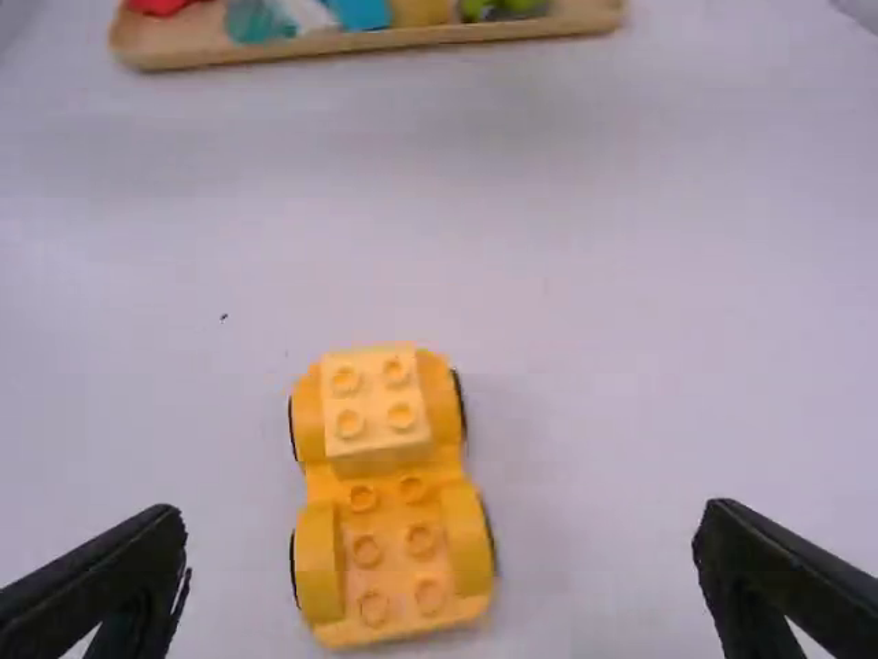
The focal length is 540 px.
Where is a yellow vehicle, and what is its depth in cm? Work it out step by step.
Pixel: (391, 537)
Opposite edges: (304, 506), (470, 477)
Size in the image = √((470 − 304)² + (506 − 477)²) = 169 px
Physical size ≈ 5.3 cm
Distance = focal length × physical size ÷ size in the image = 540 × 5.3 ÷ 169 = 16.9 cm
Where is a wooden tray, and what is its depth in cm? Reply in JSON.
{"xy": [345, 45], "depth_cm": 37.4}
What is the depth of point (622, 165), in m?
0.307
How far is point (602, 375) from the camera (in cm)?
22.4
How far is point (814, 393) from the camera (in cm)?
21.8
